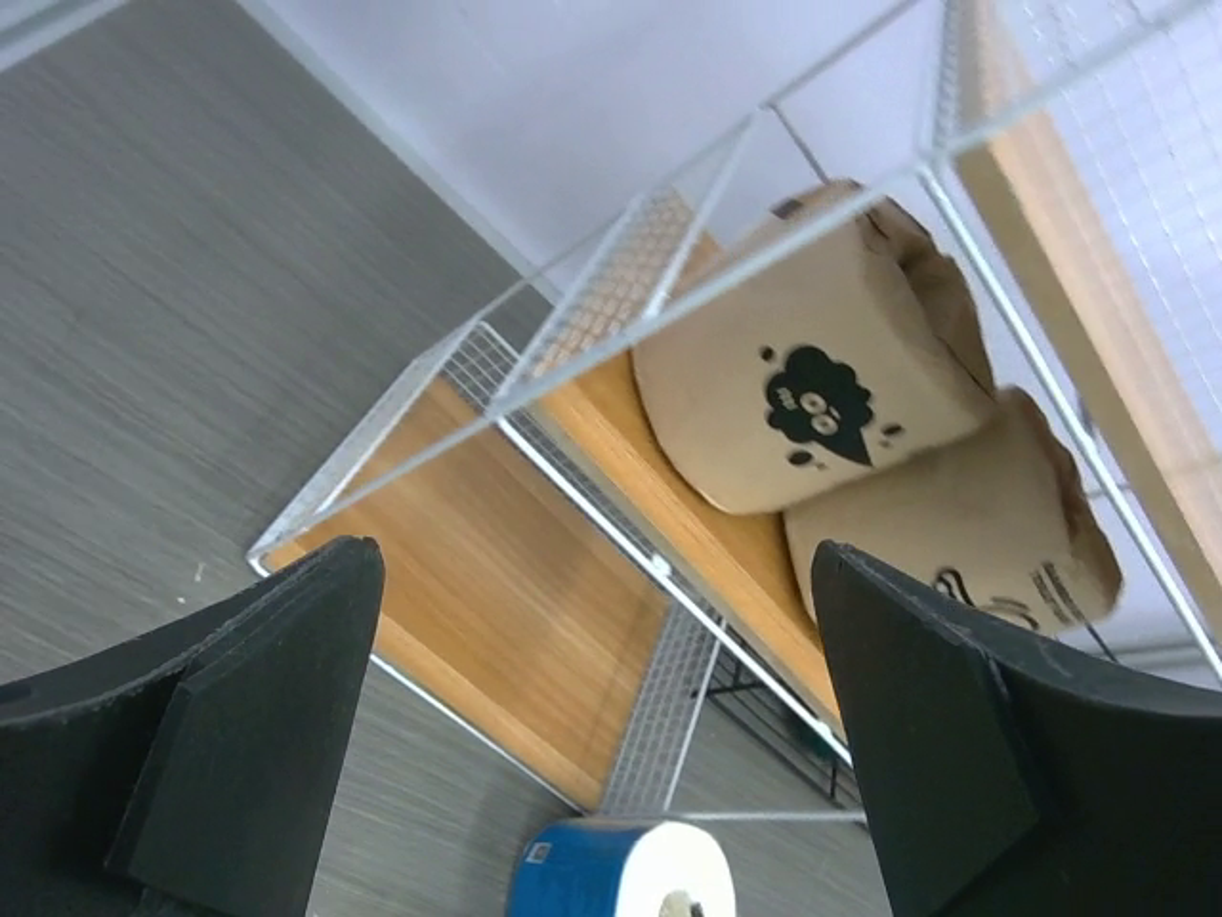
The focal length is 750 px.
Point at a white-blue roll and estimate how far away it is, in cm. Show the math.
Pixel: (587, 868)
Endpoints: (518, 867), (728, 867)
Size in pixels = 728 − 518 = 210 px
Physical size ≈ 13.4 cm
Depth = focal length × physical size / size in pixels = 750 × 13.4 / 210 = 47.9 cm
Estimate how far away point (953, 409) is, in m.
0.265
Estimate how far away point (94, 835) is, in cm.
6.6
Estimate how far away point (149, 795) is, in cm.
7.4
